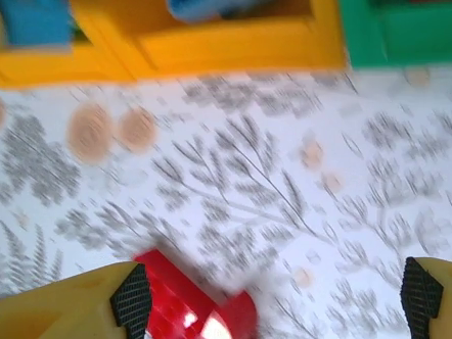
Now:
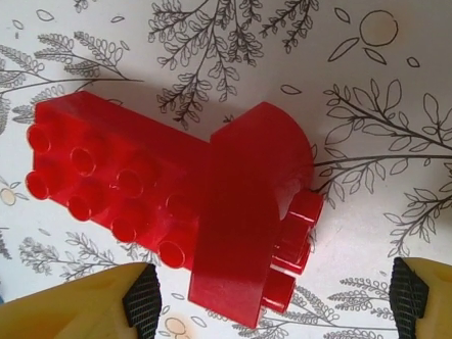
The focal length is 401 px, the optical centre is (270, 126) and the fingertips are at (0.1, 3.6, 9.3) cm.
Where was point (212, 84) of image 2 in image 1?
[222, 272]
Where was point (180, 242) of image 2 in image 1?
out of view
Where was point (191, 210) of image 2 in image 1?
[192, 333]
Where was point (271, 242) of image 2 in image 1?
out of view
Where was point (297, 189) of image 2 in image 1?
[245, 338]
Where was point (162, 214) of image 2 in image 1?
[177, 332]
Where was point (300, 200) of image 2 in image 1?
out of view
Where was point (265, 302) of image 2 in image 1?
out of view
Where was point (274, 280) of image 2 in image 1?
out of view
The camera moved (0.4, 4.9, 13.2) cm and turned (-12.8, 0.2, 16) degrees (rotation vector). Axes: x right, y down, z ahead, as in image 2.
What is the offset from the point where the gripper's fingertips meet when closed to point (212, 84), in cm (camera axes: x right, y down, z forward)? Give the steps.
In image 1: (222, 272)
Lens distortion: small
Corrected for the turn = (222, 272) rotated by (12.8, -0.2, -16) degrees = (251, 185)
Shift in y = 185 - 84 = 101 px
Pixels from centre = 185 - 126 = 59 px
Depth = (focal length · move down - pixels from centre · move ahead) / shift = (401 · 4.9 - 59 · 13.2) / 101 = (1964.9 - 778.8) / 101 = 1186.1 / 101 = 11.7 cm
Right of the camera = (x - centre x) · depth / focal length = (212 - 270) · 11.7 / 401 = -1.7 cm
Down from the camera = (y - centre y) · depth / focal length = (84 - 126) · 11.7 / 401 = -1.2 cm
From the fingertips = (right, down, depth) - fingertips = (-1.7, -1.2, 11.7) - (0.1, 3.6, 9.3) = (-1.8, -4.8, 2.4) cm
If I closed now, would that point be between the fingertips? no
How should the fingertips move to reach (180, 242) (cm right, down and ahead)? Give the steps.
In image 1: out of view, so can't triangulate
Depth by eye ≈ 11.0 cm
Right of the camera = (x - centre x) · depth / focal length = (180 - 270) · 11.0 / 401 = -2.5 cm
Down from the camera = (y - centre y) · depth / focal length = (242 - 126) · 11.0 / 401 = 3.2 cm
From the fingertips = (right, down, depth) - fingertips = (-2.5, 3.2, 11.0) - (0.1, 3.6, 9.3) = (-2.6, -0.4, 1.7) cm
If I closed now, would that point be between the fingertips? no
